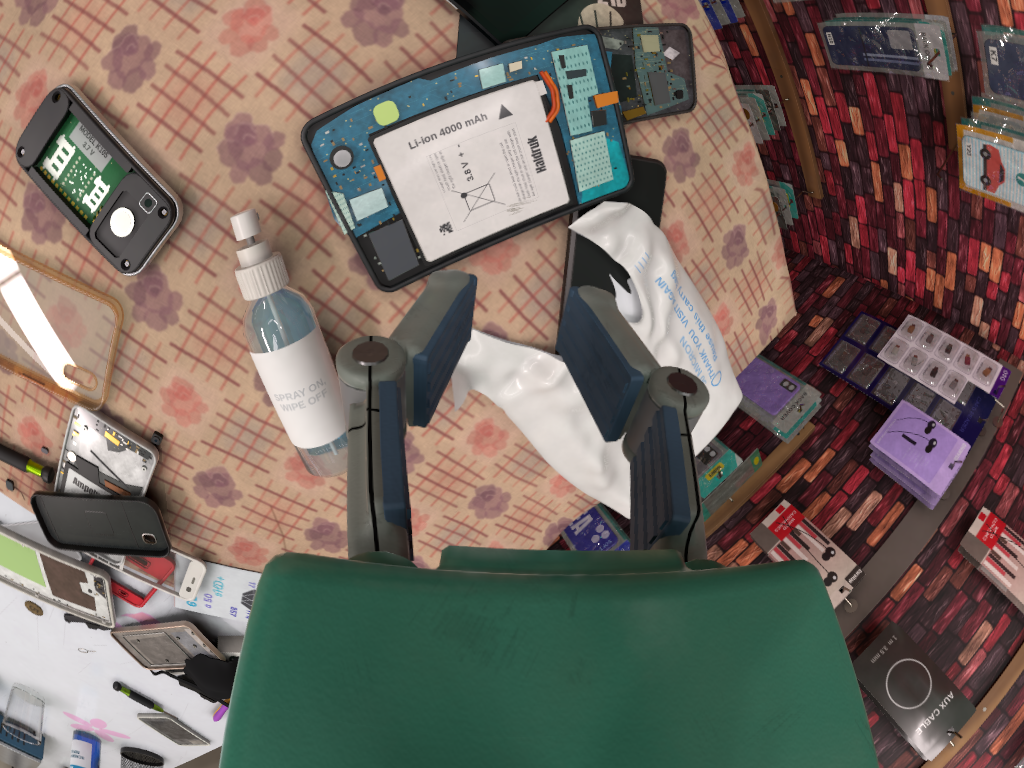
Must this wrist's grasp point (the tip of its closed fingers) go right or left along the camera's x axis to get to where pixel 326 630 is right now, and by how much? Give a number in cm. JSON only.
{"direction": "left", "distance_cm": 2.0}

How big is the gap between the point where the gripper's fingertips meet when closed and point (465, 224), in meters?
0.124

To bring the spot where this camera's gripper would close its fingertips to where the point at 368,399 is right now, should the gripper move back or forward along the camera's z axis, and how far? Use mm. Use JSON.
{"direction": "back", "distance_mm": 45}

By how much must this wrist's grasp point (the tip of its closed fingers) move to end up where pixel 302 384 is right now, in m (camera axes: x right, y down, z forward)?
(-0.107, 0.016, 0.081)

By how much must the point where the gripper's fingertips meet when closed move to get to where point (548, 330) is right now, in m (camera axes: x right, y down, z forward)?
(0.022, -0.020, 0.168)

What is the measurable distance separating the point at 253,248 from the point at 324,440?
10.7 cm

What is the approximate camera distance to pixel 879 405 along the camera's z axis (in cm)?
74.1

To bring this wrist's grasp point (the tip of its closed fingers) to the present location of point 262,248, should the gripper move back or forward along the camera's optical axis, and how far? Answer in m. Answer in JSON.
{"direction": "forward", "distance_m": 0.056}

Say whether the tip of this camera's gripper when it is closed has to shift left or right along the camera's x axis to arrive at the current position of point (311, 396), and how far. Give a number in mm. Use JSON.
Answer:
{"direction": "left", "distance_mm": 104}

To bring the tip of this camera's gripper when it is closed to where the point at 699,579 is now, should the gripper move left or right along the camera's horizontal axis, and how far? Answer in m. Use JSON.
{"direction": "right", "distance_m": 0.020}

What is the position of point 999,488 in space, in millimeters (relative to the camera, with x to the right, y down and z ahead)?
(922, 198, 467)

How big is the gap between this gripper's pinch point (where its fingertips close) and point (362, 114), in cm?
14.2

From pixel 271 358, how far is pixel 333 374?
1.48 inches

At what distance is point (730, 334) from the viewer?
36.6 cm

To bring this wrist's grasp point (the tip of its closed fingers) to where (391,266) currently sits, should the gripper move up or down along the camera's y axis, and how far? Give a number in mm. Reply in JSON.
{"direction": "up", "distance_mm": 47}

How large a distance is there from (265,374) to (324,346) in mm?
34

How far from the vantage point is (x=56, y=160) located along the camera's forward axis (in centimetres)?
12.3

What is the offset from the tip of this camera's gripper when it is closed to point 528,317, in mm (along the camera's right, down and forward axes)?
(8, -27, 158)

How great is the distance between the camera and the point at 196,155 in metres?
0.166

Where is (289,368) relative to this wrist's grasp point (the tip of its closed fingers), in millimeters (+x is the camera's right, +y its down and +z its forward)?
(-111, 8, 75)
